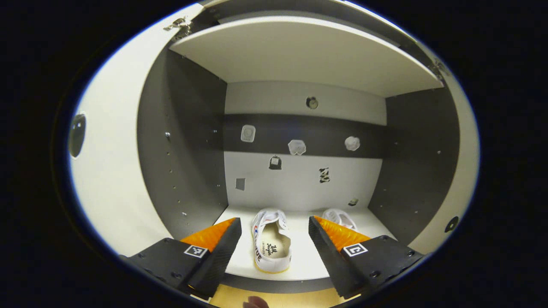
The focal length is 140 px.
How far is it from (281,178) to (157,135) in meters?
0.319

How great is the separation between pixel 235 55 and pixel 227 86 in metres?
0.165

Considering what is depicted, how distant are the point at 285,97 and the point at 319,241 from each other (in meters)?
0.349

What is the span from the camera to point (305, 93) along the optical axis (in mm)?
321

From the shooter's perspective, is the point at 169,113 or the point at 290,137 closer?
the point at 169,113

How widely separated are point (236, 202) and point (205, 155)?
0.219m

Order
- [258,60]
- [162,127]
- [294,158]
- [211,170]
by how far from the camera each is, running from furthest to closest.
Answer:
[294,158] > [211,170] > [258,60] > [162,127]

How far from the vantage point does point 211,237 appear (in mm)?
90

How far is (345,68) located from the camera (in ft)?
0.638

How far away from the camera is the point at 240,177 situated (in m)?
0.386

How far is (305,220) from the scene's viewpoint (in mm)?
355

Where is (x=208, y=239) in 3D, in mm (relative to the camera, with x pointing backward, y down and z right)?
(-85, 81, -56)

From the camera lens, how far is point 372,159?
0.343 meters

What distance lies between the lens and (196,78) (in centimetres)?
19.4

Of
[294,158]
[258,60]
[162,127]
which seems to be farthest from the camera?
[294,158]

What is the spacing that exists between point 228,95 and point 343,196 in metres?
0.487

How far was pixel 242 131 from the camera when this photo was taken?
0.354 metres

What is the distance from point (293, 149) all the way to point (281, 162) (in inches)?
2.04

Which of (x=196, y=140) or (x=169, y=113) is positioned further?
(x=196, y=140)

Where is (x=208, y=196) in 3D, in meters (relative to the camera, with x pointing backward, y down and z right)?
(-0.293, 0.114, -0.159)

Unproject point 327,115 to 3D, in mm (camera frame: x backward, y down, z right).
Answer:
(-329, -120, 143)

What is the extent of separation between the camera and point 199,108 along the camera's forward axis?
0.234 metres
